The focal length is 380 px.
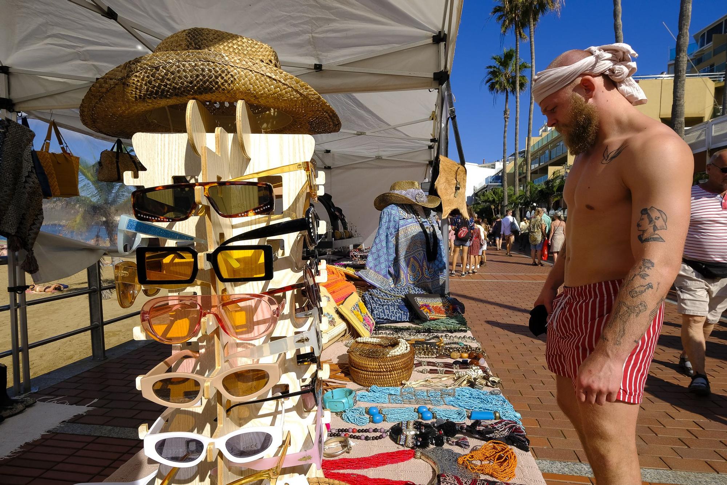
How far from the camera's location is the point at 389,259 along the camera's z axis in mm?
4973

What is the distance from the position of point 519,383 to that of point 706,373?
6.09 ft

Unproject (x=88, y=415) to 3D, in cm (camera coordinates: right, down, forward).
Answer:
(-217, 137, 299)

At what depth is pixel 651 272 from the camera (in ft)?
3.88

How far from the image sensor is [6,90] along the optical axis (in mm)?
3555

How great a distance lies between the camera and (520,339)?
4.84m

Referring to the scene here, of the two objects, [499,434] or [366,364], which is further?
[366,364]

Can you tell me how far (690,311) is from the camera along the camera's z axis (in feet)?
10.5

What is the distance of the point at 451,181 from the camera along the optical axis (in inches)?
185

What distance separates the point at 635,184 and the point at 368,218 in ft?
32.9

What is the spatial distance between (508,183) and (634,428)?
52.5 meters

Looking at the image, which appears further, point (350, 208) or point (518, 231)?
point (518, 231)

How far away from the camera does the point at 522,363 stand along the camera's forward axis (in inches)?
157

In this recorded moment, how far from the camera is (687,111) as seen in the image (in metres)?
21.8

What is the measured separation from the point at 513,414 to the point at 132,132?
264 centimetres

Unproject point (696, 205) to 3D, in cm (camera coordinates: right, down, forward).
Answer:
(288, -32, 328)

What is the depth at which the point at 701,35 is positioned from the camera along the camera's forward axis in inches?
1572

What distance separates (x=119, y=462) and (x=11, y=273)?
213 centimetres

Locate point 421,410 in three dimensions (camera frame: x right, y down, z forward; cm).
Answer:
(38, 109, 246)

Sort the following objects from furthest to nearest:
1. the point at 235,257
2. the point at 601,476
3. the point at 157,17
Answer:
the point at 157,17
the point at 601,476
the point at 235,257

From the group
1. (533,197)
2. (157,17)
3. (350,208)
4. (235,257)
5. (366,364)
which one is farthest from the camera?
(533,197)

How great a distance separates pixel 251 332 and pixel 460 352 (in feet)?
9.23

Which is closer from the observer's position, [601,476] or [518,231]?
[601,476]
